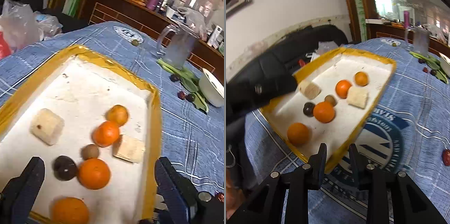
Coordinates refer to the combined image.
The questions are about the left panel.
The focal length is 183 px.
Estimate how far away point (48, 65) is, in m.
0.260
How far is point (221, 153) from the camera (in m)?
0.337
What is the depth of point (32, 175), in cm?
9.6
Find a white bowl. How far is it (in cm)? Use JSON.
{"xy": [214, 88], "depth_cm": 45.3}
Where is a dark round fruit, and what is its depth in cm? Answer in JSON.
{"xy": [65, 167], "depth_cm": 18.4}
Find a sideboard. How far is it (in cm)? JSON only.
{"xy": [130, 11], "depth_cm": 110.5}
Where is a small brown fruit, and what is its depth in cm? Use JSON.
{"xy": [90, 151], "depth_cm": 21.2}
